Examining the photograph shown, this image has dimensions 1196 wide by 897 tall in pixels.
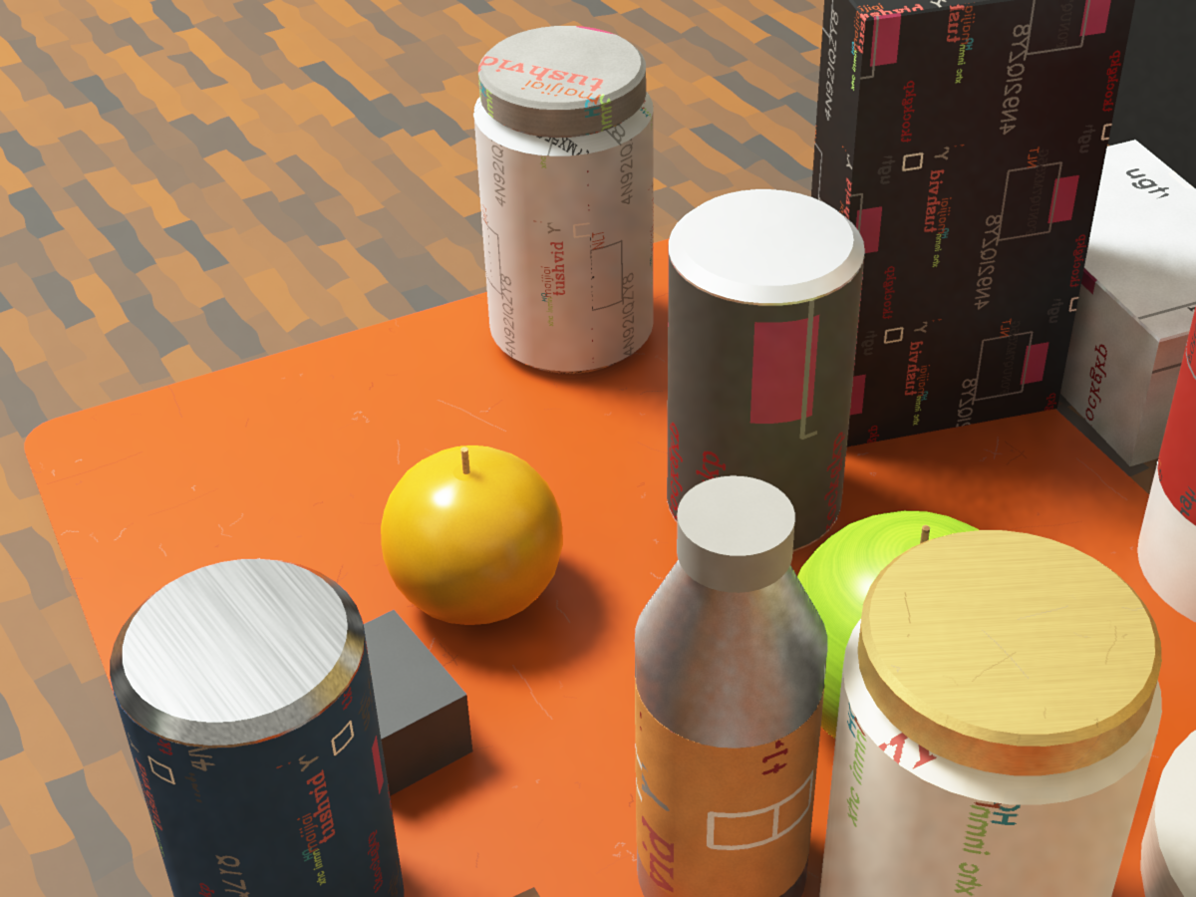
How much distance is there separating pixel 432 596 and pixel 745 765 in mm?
161

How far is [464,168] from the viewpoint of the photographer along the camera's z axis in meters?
0.867

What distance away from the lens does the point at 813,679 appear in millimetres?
470

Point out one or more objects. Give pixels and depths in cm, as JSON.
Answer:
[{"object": "can", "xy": [258, 735], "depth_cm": 43.9}]

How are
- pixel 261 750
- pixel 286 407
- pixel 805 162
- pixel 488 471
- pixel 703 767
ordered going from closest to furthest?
pixel 261 750 < pixel 703 767 < pixel 488 471 < pixel 286 407 < pixel 805 162

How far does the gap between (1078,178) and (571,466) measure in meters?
0.218

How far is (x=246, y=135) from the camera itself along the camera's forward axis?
2.938 ft

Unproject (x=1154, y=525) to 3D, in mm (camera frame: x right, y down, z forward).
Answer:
(197, 27, 628)

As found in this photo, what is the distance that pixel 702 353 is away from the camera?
598mm

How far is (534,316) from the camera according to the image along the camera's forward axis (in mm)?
716

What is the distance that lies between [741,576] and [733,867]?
106mm

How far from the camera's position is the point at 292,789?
1.493 ft

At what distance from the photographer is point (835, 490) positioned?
2.126ft

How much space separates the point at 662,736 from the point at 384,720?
11.7 centimetres

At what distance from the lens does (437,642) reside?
2.048 feet

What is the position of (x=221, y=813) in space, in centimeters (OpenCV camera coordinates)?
(-9.7, 9.4, 45.6)

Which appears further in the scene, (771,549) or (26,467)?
(26,467)

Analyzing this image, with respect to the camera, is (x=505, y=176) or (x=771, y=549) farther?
(x=505, y=176)
